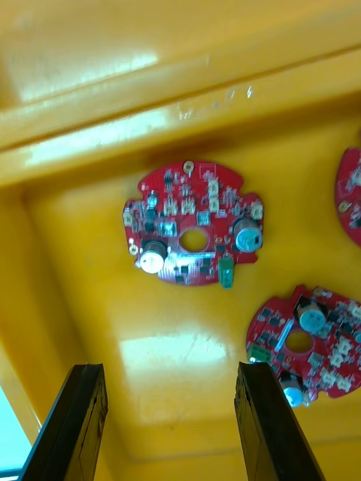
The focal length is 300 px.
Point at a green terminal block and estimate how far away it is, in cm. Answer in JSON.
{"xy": [226, 267], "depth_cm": 19.6}
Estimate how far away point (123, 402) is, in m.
0.259
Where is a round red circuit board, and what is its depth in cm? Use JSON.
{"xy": [347, 192], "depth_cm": 17.4}
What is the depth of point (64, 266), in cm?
22.3
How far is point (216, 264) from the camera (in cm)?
20.6
